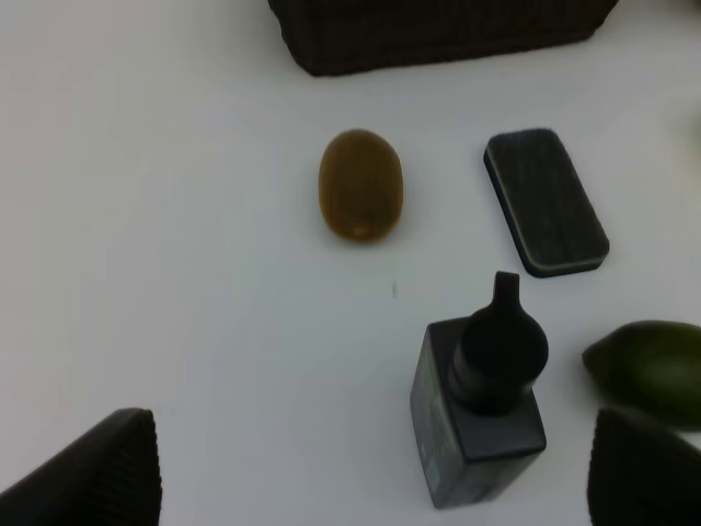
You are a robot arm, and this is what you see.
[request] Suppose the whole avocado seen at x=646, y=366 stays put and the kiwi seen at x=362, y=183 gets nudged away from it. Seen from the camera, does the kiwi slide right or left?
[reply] left
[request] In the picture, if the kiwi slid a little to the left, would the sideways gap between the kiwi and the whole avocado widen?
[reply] yes
